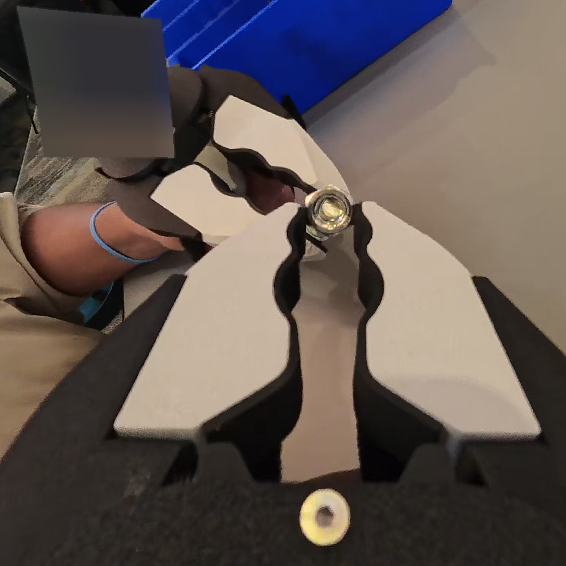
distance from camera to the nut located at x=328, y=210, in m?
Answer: 0.134 meters
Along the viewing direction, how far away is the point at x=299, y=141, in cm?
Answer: 18.0 centimeters
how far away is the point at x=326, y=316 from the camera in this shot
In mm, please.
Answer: 276 millimeters
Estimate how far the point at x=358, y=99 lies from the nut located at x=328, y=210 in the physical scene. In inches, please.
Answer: 10.0 inches
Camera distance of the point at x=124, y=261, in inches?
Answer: 16.1 inches
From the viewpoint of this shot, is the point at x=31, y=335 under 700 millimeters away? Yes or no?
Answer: Yes
